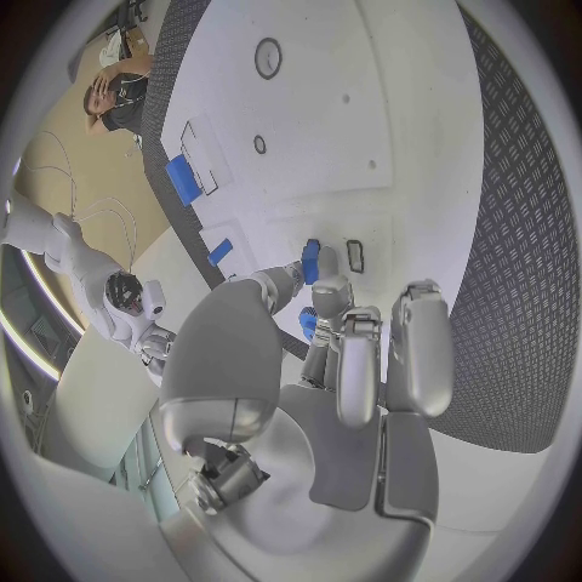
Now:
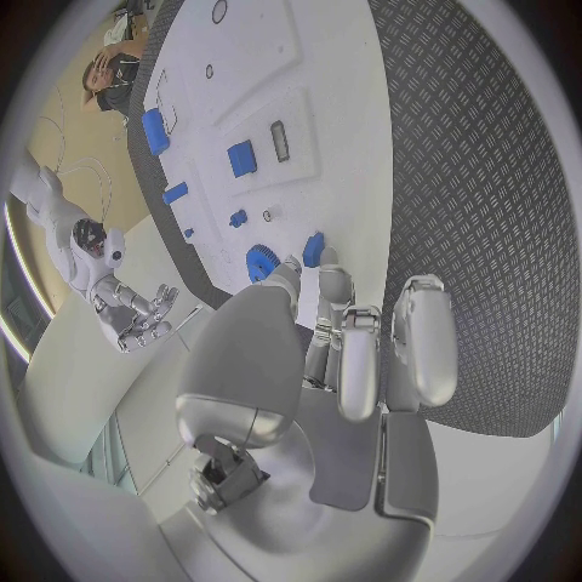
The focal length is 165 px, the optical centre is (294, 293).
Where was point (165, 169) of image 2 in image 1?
[197, 212]
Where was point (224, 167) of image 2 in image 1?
[282, 246]
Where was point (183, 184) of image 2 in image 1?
[226, 242]
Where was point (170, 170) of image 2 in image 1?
[204, 215]
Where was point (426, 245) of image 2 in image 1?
[463, 344]
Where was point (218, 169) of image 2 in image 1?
[273, 243]
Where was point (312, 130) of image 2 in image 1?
[391, 259]
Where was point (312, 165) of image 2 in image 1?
[385, 286]
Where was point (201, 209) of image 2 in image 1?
[249, 266]
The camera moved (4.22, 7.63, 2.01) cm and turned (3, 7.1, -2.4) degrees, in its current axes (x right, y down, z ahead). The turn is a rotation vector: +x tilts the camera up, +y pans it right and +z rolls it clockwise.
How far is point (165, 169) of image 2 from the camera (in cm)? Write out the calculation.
In image 1: (197, 212)
Lens distortion: too large to triangulate
Estimated depth ≈ 22.8 cm
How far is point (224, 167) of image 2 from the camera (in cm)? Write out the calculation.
In image 1: (282, 246)
Lens distortion: too large to triangulate
Estimated depth ≈ 14.8 cm
